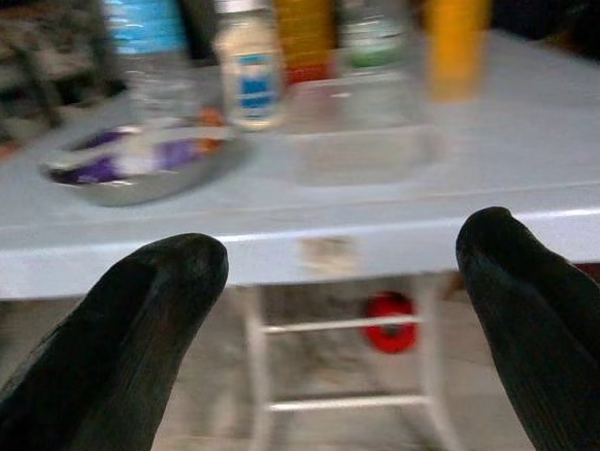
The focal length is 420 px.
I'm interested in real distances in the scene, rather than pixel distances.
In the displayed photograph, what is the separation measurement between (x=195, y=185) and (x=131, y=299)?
0.867ft

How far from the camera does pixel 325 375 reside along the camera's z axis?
3.257ft

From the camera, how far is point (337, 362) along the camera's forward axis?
101.9 centimetres

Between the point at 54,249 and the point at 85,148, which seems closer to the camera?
the point at 54,249

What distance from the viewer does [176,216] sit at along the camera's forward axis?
0.282 meters

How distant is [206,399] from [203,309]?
102.2cm

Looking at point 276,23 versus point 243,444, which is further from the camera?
point 243,444

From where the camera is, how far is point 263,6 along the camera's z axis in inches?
15.23

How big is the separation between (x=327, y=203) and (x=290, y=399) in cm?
80.1

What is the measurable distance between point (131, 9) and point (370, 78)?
0.228 m

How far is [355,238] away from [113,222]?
0.167 meters

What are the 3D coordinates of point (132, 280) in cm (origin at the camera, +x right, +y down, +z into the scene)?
(-2.8, 0.9, 6.9)

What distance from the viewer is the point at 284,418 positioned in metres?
0.934

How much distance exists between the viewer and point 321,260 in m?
0.242

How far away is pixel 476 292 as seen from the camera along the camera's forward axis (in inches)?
3.60

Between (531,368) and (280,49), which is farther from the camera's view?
(280,49)

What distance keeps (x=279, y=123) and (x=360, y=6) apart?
5.41 inches

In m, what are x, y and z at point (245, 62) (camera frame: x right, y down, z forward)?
(-0.052, -0.158, 0.401)

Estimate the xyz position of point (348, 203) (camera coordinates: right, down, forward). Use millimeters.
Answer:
(32, -14, 267)

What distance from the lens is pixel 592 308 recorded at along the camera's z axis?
6.2 centimetres

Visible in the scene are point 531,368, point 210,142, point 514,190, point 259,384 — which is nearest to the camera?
point 531,368

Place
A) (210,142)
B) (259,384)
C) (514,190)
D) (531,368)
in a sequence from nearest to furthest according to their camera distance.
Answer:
(531,368)
(514,190)
(210,142)
(259,384)

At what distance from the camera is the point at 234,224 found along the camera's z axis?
26.3 cm
